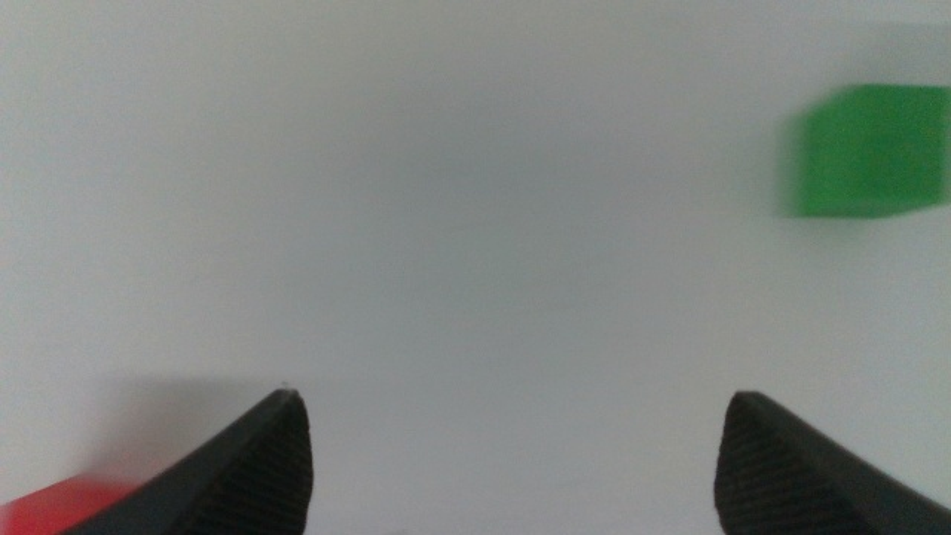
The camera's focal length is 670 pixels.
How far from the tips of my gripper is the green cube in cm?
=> 25 cm
